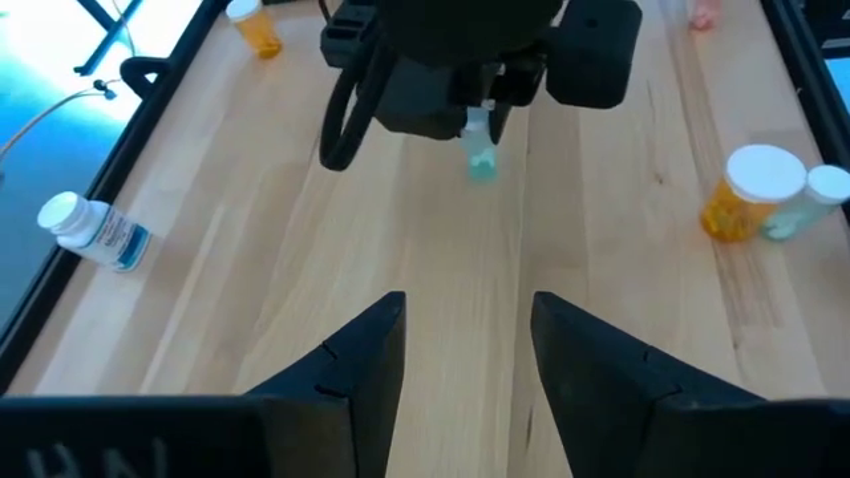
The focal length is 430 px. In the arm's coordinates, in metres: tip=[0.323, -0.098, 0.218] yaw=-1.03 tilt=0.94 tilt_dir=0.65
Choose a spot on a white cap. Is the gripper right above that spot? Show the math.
White cap: pixel (765, 171)
Where the gripper would land: (494, 438)
Error right in the image ≈ 0.195 m
Error up in the image ≈ 0.152 m
Image right, in the arm's axes = (cos(yaw), sin(yaw)) = (cos(-1.03), sin(-1.03)) = (0.515, -0.857)
Image up, in the arm's axes = (-sin(yaw), cos(yaw)) = (0.857, 0.515)
Move = error right × image right + error up × image up = 0.195 × (0.515, -0.857) + 0.152 × (0.857, 0.515) = (0.231, -0.089) m
Goal = tip + move = (0.323, -0.098) + (0.231, -0.089) = (0.554, -0.187) m
Length of the move = √(0.231² + (-0.089)²) = 0.248 m
Lined up (within 0.02 m)? 0.248 ≥ 0.02, so no
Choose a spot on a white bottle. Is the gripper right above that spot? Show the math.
White bottle: pixel (96, 233)
Where the gripper would land: (494, 438)
Error right in the image ≈ -0.357 m
Error up in the image ≈ 0.188 m
Image right, in the arm's axes = (cos(yaw), sin(yaw)) = (cos(-1.03), sin(-1.03)) = (0.515, -0.857)
Image up, in the arm's axes = (-sin(yaw), cos(yaw)) = (0.857, 0.515)
Move = error right × image right + error up × image up = -0.357 × (0.515, -0.857) + 0.188 × (0.857, 0.515) = (-0.023, 0.403) m
Goal = tip + move = (0.323, -0.098) + (-0.023, 0.403) = (0.300, 0.305) m
Length of the move = √((-0.023)² + 0.403²) = 0.404 m
Lined up (within 0.02 m)? 0.404 ≥ 0.02, so no
